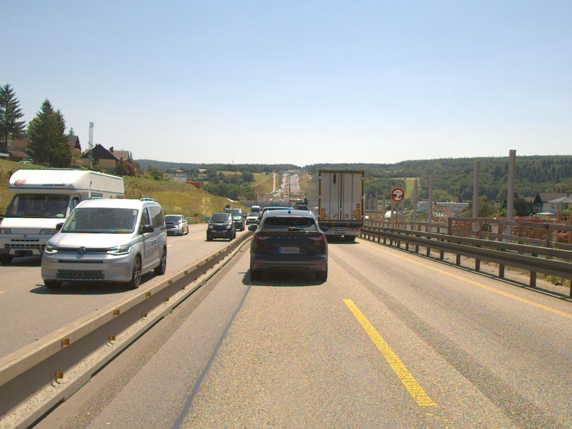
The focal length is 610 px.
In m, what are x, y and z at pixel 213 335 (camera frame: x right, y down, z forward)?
(-0.91, 1.45, 7.69)

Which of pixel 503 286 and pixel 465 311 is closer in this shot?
pixel 465 311

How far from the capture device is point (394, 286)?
13291 mm

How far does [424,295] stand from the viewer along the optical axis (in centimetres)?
1182

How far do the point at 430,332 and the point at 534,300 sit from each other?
168 inches

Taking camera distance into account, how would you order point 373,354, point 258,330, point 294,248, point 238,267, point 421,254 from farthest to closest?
1. point 421,254
2. point 238,267
3. point 294,248
4. point 258,330
5. point 373,354

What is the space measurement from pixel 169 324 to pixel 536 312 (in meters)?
5.86

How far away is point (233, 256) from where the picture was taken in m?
21.7

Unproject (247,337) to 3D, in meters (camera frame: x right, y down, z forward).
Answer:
(-0.47, 1.45, 7.54)

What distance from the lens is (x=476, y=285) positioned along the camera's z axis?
45.3ft

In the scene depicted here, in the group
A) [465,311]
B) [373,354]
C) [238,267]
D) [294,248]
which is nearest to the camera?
[373,354]

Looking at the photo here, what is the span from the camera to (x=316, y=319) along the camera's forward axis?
889 centimetres

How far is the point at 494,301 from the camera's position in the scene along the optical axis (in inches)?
438

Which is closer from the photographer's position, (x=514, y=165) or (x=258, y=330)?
(x=258, y=330)

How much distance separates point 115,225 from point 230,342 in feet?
27.7

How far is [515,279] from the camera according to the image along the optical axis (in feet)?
50.0

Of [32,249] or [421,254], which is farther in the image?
[421,254]

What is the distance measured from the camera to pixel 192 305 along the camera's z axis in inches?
395

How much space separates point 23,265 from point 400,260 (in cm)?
1204

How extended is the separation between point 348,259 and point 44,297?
39.3 ft

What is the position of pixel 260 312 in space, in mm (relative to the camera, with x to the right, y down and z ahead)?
(-385, 1448, 9451)

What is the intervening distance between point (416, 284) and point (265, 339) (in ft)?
23.4

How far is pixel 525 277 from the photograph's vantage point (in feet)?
51.2
